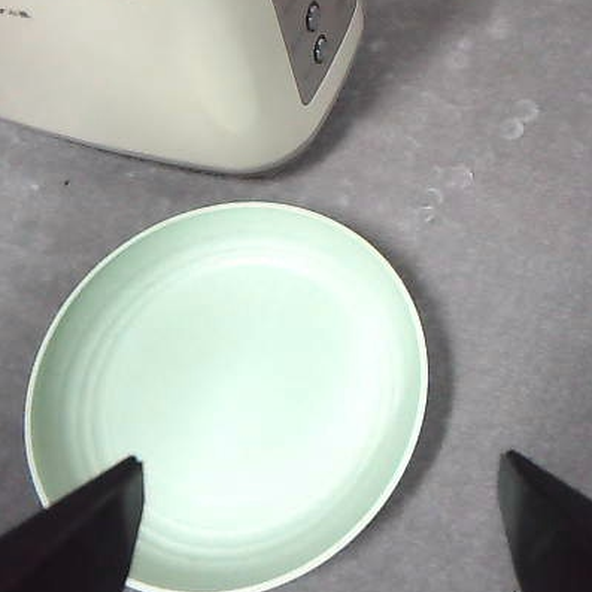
forward reach from the fingertips to the plate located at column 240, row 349 - 22.2 cm
side offset from the jaws to the plate - 4.3 cm left
tip-to-toaster offset - 5.2 cm left, 6.7 cm up, 22.9 cm forward
